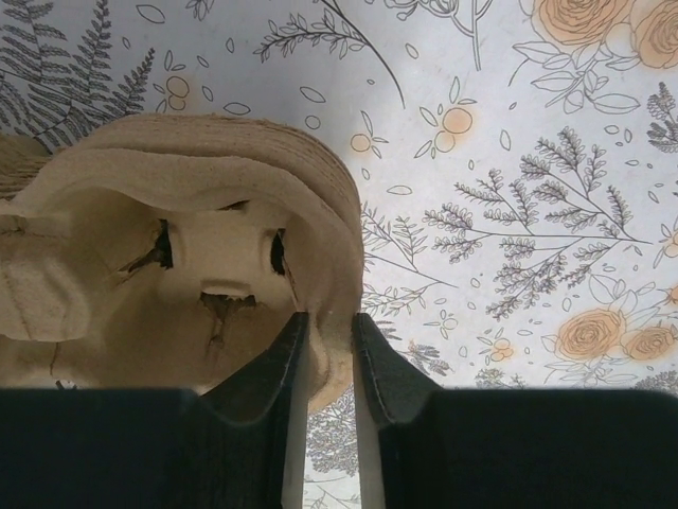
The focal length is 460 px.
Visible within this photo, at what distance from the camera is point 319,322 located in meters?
0.144

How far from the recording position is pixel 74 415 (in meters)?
0.033

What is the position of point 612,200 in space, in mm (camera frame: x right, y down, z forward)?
(132, -26, 217)

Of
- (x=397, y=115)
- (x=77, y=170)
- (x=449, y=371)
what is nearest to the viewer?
(x=77, y=170)

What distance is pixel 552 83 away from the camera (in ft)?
0.618

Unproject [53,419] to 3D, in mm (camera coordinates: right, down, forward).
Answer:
(-21, 12, 33)

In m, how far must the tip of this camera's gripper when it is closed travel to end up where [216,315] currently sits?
0.060

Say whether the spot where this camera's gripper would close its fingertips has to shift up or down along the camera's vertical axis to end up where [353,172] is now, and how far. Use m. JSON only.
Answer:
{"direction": "up", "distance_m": 0.057}

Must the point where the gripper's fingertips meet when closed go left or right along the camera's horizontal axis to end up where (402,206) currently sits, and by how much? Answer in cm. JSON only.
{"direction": "right", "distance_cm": 3.1}

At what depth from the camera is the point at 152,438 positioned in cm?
3.2

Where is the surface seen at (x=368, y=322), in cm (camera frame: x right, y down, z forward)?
(0.9, 2.0, 13.3)

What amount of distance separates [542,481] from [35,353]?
0.605ft

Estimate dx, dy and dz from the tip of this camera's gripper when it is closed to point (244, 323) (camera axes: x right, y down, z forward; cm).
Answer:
(-3.6, 0.7, 3.3)

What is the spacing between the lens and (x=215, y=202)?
0.128m

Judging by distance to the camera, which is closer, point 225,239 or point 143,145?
point 143,145

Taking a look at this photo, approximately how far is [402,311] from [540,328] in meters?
0.083

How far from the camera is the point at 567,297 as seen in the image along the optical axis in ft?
0.813

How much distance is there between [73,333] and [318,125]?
0.397 feet

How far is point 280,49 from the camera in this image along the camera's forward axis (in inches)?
7.02

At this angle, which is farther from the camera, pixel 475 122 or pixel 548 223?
pixel 548 223

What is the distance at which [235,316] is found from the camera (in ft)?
0.603

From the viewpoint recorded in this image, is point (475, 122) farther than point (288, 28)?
Yes

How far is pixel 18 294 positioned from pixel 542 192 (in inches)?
8.38

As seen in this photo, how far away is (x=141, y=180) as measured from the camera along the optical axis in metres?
0.125

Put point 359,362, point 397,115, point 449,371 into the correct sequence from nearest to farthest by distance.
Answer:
point 359,362, point 397,115, point 449,371

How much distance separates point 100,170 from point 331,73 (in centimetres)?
9.9

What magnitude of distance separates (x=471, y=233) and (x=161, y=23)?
0.162 m
